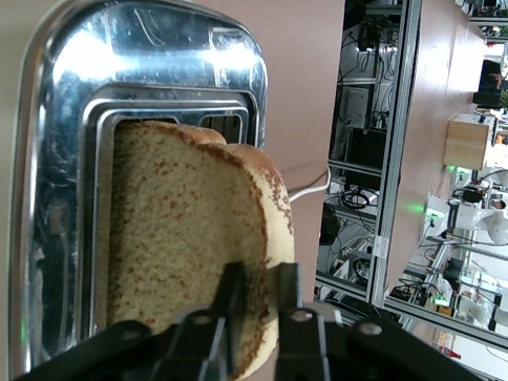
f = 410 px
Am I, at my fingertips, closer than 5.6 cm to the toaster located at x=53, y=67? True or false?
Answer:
false
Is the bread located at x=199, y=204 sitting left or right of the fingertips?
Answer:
left
